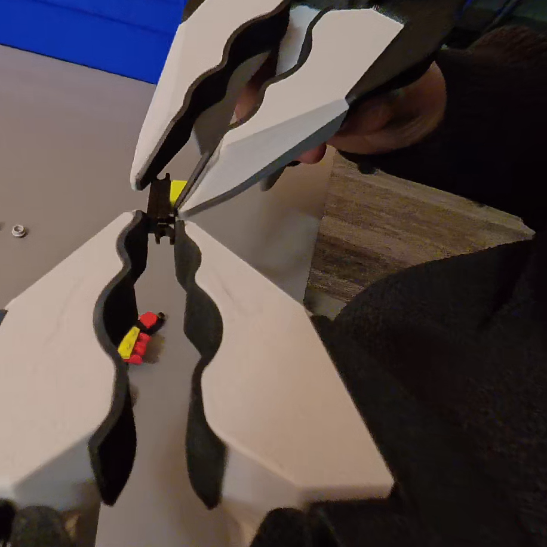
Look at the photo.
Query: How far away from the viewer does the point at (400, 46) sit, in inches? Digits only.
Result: 6.8
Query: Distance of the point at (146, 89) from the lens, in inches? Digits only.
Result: 16.7
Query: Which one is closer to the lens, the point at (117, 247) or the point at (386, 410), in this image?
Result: point at (386, 410)
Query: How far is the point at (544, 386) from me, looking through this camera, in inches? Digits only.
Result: 7.7
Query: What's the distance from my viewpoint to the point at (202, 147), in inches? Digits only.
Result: 7.9
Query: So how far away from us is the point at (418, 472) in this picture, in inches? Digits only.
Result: 2.9
